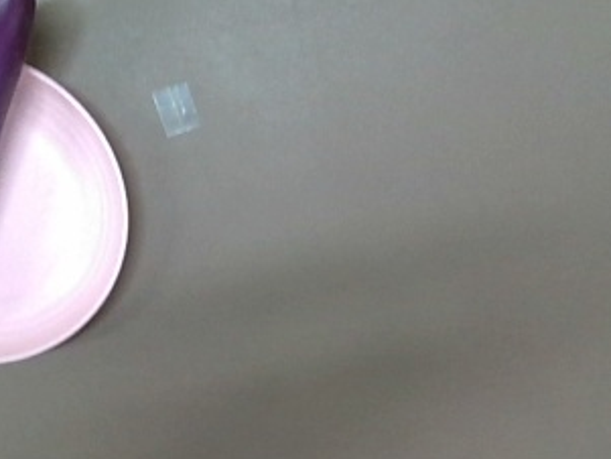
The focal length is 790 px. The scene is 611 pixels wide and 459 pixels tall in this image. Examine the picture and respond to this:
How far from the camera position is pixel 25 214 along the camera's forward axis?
1.739 ft

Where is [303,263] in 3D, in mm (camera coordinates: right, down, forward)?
(-1, 24, 547)

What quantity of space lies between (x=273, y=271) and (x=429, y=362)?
0.429 ft

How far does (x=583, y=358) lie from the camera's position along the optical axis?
1.861 feet

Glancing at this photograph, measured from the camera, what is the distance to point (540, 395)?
0.568 metres

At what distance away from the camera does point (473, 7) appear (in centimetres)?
53.8

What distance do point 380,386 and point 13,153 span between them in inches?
11.63

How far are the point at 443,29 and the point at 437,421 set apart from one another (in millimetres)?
273

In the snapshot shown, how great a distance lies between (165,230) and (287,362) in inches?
4.91

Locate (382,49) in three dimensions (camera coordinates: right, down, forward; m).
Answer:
(0.051, -0.117, 0.537)

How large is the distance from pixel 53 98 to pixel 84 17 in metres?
0.056

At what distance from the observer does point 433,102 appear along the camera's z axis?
54.2 centimetres

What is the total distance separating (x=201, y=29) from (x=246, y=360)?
22.3 centimetres

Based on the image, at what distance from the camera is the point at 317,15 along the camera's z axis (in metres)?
0.532

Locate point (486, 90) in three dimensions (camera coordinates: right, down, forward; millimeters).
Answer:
(122, -92, 544)

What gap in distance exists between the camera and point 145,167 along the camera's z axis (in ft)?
1.756

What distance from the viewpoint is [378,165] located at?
0.544 m

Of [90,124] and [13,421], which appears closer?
[90,124]

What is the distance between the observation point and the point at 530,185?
0.552m

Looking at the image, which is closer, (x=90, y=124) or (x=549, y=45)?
(x=90, y=124)
